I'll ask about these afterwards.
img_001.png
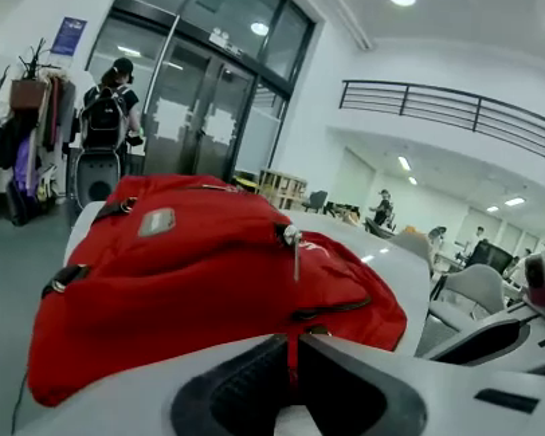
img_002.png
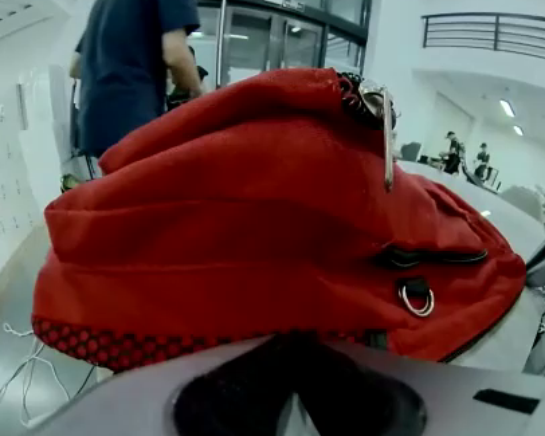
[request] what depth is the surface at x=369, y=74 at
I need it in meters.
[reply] about 3.1 metres
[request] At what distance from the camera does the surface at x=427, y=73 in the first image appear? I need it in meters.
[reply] about 3.1 metres
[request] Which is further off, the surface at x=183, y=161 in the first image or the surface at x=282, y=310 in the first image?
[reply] the surface at x=183, y=161 in the first image
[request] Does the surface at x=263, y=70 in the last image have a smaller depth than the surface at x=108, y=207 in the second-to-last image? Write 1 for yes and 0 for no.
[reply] 0
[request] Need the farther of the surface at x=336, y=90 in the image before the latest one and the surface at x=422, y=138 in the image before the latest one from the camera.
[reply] the surface at x=336, y=90 in the image before the latest one
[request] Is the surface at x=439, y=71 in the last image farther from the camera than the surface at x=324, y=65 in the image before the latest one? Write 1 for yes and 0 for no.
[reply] 0
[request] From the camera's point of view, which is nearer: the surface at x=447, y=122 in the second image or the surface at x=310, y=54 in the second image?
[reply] the surface at x=310, y=54 in the second image
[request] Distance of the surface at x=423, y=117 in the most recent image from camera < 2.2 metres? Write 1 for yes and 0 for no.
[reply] 0
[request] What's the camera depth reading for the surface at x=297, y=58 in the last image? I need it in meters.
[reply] about 2.9 metres
